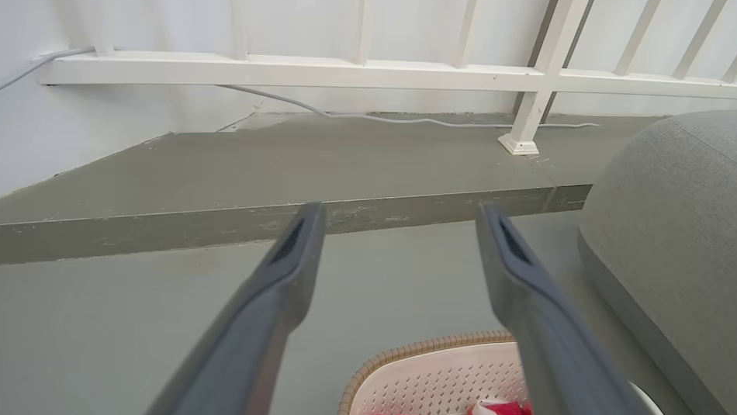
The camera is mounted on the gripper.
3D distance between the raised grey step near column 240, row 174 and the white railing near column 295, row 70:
206 millimetres
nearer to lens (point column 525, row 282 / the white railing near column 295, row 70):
point column 525, row 282
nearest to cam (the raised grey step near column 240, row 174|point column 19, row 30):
point column 19, row 30
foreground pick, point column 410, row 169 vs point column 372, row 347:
point column 372, row 347
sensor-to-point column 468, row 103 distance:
978 millimetres
